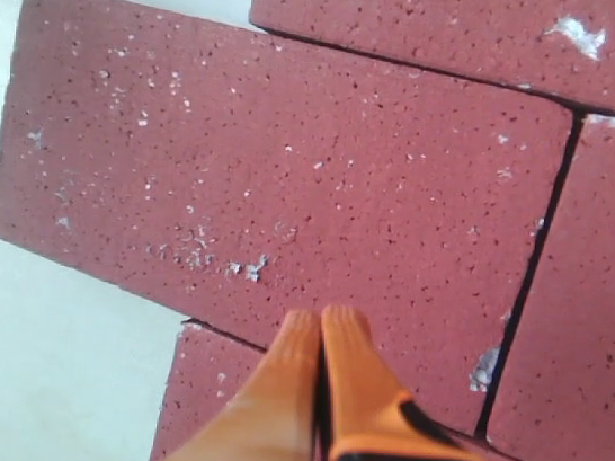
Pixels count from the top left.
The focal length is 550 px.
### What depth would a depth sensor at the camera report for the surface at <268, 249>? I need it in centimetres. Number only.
22

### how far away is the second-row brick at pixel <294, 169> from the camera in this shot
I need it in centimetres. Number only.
21

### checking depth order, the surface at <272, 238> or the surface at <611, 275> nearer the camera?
surface at <611, 275>

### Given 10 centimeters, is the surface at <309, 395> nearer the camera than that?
Yes

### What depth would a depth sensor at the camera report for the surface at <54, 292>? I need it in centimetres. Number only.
33

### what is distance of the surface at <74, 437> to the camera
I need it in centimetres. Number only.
33

